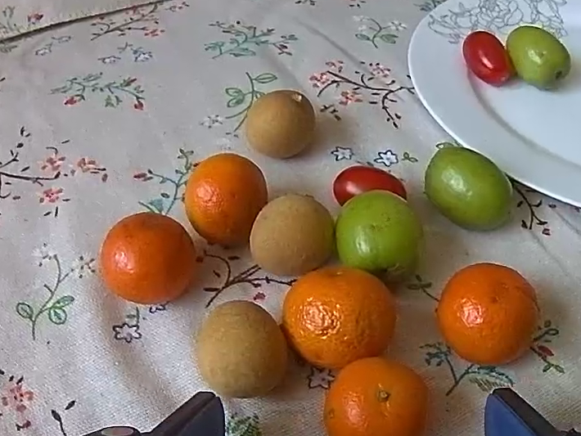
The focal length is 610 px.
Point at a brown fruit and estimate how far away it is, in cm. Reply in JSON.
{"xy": [292, 238], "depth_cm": 19.6}
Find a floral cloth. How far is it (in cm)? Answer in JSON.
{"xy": [56, 101], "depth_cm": 26.0}
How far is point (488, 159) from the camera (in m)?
0.225
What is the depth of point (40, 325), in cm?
18.7
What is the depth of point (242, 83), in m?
0.278
